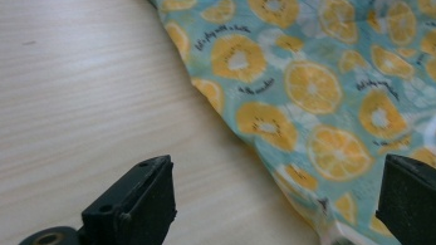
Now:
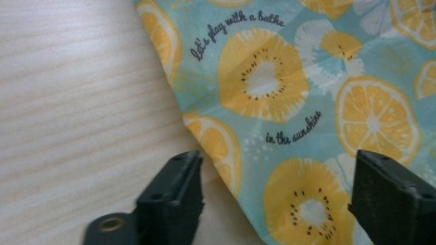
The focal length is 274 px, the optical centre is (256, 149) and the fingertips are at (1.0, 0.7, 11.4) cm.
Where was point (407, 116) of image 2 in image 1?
[335, 83]
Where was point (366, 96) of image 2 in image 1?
[307, 72]
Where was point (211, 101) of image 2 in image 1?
[207, 71]
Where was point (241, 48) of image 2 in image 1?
[225, 44]
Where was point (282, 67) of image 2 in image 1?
[249, 55]
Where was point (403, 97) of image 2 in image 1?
[332, 72]
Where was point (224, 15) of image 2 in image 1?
[214, 27]
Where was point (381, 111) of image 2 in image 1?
[317, 81]
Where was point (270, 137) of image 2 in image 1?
[242, 89]
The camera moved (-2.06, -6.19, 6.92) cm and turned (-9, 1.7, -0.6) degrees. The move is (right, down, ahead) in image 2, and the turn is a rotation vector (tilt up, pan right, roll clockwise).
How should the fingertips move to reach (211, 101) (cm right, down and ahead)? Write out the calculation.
Same point in image 1: (207, 71)
Lens distortion: small
Corrected for the turn = (207, 71) rotated by (9, -1.7, 0.6) degrees = (196, 21)
Parallax in y = 21 - 101 = -80 px
Pixels from centre = 21 - 149 = -128 px
Depth = (focal length * move down - pixels from centre * move ahead) / parallax = (274 * (-6.19) - (-128) * 6.92) / (-80) = (-1696.06 - (-885.76)) / (-80) = -810.3 / (-80) = 10.1 cm
Right of the camera = (x - centre x) * depth / focal length = (211 - 256) * 10.1 / 274 = -1.7 cm
Down from the camera = (y - centre y) * depth / focal length = (101 - 149) * 10.1 / 274 = -1.8 cm
Offset = (right, down, depth) - fingertips = (-1.7, -1.8, 10.1) - (1.0, 0.7, 11.4) = (-2.7, -2.5, -1.3) cm
Between the fingers? no
